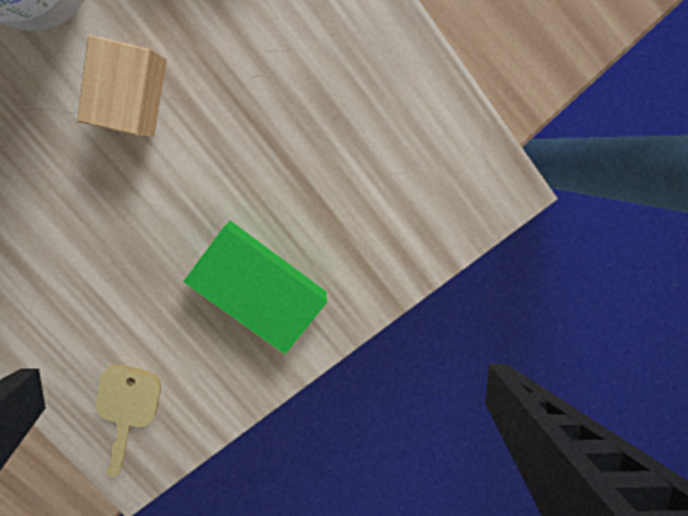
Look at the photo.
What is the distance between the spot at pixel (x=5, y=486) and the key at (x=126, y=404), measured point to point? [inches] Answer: 2.9in or so.
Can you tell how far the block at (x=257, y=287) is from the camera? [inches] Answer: I'd estimate 7.8in.
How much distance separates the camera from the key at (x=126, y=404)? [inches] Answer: Estimated at 8.6in.
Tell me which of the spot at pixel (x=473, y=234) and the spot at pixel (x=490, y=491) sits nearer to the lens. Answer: The spot at pixel (x=473, y=234) is nearer the lens.
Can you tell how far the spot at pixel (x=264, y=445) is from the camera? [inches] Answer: It's 47.5in away.
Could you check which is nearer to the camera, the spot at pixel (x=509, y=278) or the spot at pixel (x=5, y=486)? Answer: The spot at pixel (x=5, y=486) is in front.
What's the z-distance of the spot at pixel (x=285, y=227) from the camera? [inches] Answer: The spot at pixel (x=285, y=227) sits about 8.3in away.
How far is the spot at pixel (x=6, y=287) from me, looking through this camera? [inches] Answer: Estimated at 8.2in.
